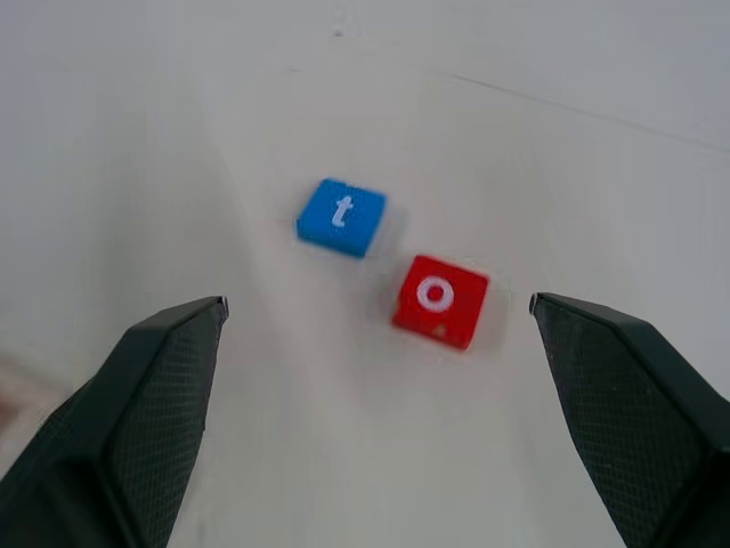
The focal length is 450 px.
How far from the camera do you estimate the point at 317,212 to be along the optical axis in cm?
19.7

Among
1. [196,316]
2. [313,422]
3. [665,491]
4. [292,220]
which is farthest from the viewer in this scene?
[292,220]

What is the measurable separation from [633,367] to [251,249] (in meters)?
0.162

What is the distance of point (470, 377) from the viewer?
165 millimetres

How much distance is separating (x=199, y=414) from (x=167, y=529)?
20 millimetres

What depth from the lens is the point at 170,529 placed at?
72mm

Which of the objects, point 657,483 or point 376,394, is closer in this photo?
point 657,483

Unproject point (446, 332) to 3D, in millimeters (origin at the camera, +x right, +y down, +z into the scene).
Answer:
(33, 22, 167)

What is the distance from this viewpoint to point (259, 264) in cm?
19.6

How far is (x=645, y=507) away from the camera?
6.5cm

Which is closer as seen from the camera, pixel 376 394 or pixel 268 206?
pixel 376 394

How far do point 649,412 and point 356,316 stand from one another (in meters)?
0.124

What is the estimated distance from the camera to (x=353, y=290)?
0.188m

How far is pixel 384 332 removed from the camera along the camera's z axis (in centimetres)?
17.7

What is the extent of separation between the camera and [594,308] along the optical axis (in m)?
0.085

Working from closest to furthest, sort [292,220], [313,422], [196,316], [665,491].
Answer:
[665,491]
[196,316]
[313,422]
[292,220]

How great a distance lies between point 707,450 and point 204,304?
0.284ft

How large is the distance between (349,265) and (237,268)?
4.9cm

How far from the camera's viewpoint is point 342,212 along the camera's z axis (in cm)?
19.7

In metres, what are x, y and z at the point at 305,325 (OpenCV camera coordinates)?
(-0.021, 0.021, 0.179)

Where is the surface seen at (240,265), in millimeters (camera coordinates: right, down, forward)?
(-52, -4, 197)

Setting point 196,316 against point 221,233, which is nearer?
point 196,316

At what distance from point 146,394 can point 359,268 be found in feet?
0.442
